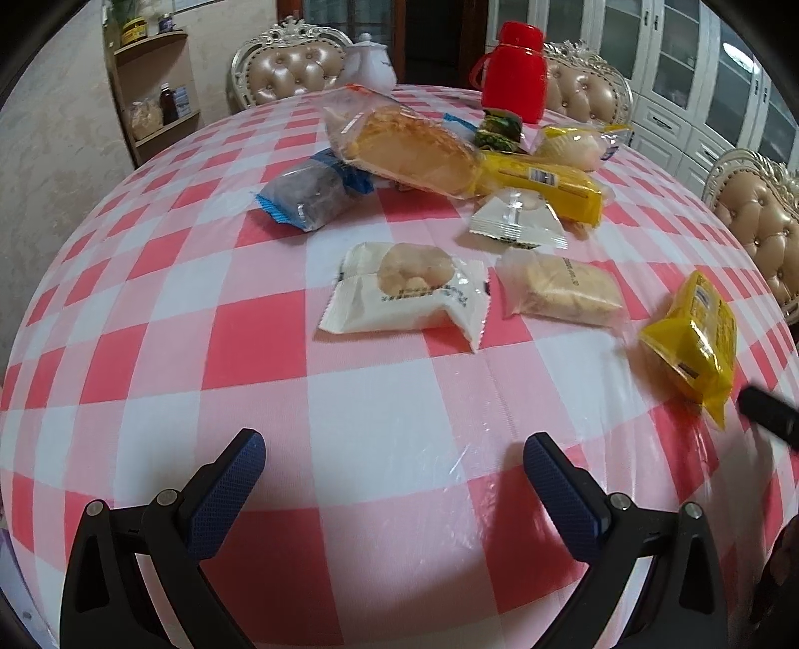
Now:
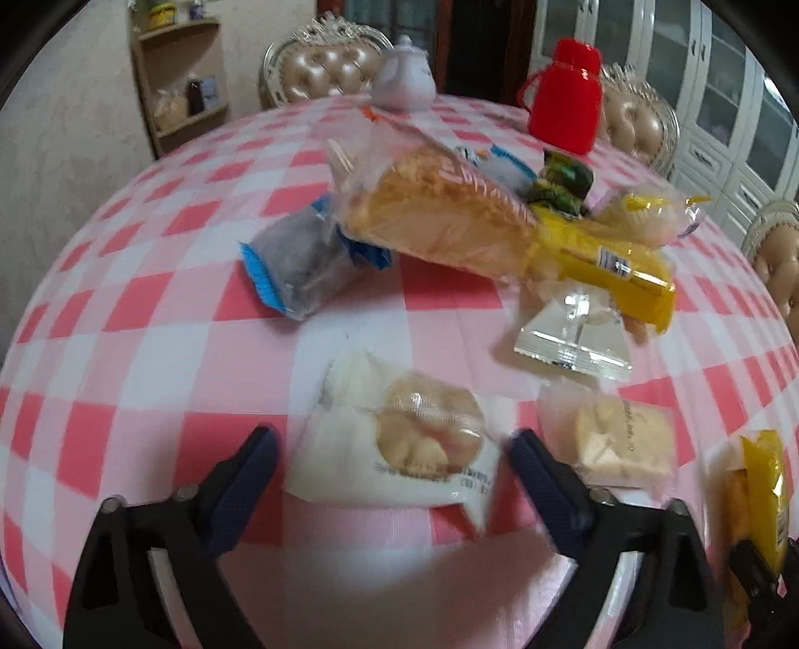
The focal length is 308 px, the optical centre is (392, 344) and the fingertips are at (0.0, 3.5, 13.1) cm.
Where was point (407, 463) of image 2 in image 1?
[401, 291]
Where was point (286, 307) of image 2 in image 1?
[298, 222]
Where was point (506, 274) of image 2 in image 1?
[460, 194]
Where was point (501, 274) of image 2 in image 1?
[456, 193]
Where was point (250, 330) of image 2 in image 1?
[266, 247]
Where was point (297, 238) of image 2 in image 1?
[302, 178]
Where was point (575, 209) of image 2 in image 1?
[510, 148]
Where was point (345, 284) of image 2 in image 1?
[340, 210]
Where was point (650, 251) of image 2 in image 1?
[577, 170]
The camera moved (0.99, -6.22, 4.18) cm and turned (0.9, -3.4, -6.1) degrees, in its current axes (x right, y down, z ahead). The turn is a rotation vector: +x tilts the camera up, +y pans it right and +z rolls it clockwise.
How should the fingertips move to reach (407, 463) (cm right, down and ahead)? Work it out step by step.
In image 1: (401, 291)
Lens distortion: small
With the camera's turn undone = (401, 291) rotated by (-0.9, 3.4, 6.1) degrees = (425, 298)
Shift in y = 298 - 463 = -165 px
Pixels from centre = 298 - 344 = -46 px
Depth = (focal length * move down - pixels from centre * move ahead) / shift = (308 * (-6.22) - (-46) * 4.18) / (-165) = (-1915.76 - (-192.28)) / (-165) = -1723.48 / (-165) = 10.4 cm
Right of the camera ≈ 0.5 cm
Down from the camera ≈ 4.3 cm
From the fingertips = (right, down, depth) - fingertips = (0.5, 4.3, 10.4) - (0.0, 3.5, 13.1) = (0.5, 0.8, -2.7) cm
Is that point where the fingertips would close? maybe
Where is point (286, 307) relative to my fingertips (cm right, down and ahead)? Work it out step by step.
In image 1: (298, 222)
Lens distortion: too large to triangulate
Depth by eye ≈ 13.8 cm
Right of the camera ≈ -5.0 cm
Down from the camera ≈ -1.7 cm
From the fingertips = (right, down, depth) - fingertips = (-5.0, -1.7, 13.8) - (0.0, 3.5, 13.1) = (-5.0, -5.2, 0.7) cm
Is that point where the fingertips would close? no
